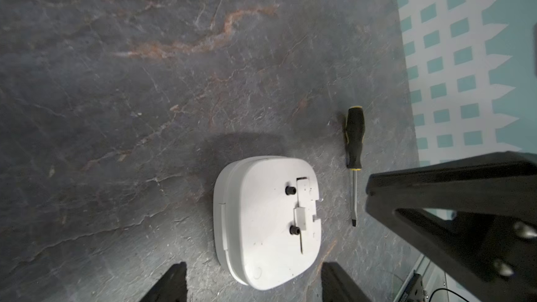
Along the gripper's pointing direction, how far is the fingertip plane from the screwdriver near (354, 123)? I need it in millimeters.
208
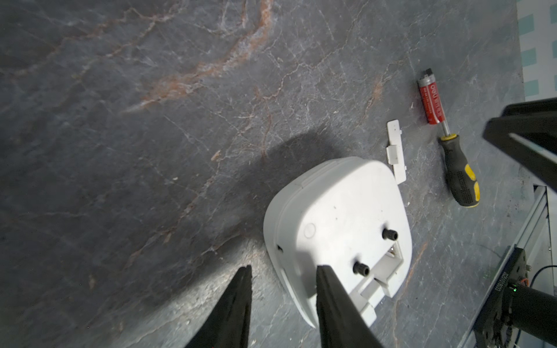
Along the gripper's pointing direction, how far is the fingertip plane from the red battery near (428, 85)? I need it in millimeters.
153
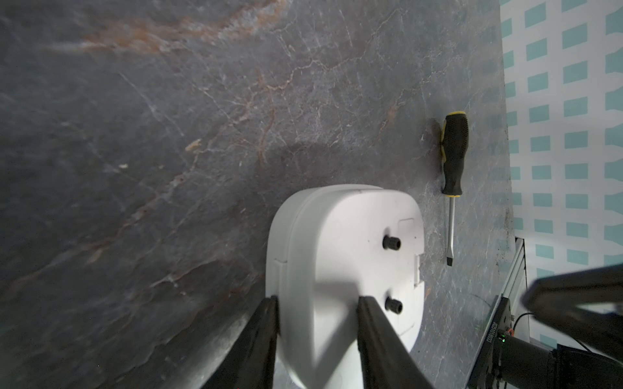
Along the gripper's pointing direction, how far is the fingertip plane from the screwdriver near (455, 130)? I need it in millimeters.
158
